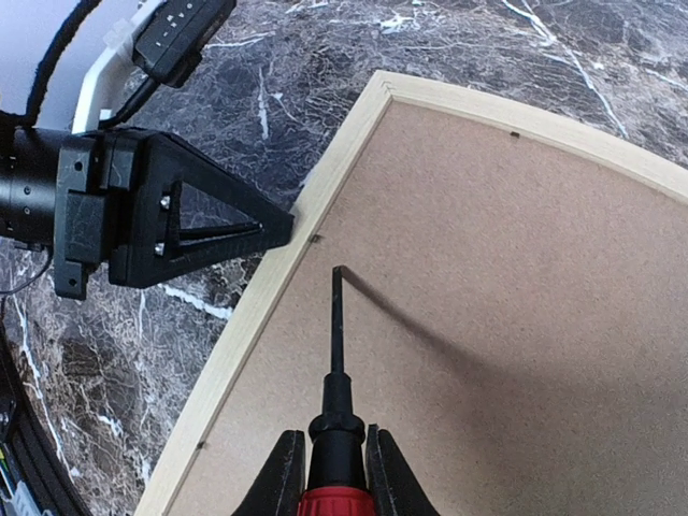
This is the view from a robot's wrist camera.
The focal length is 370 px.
> Given the spot at pixel (616, 284) and the spot at pixel (360, 424), return the one closer to the camera.
The spot at pixel (360, 424).
> Given the spot at pixel (225, 118) and the spot at pixel (209, 378), return the one closer to the camera.
The spot at pixel (209, 378).
> Given the spot at pixel (83, 385) and the spot at pixel (456, 187), return the one closer to the camera.
The spot at pixel (456, 187).
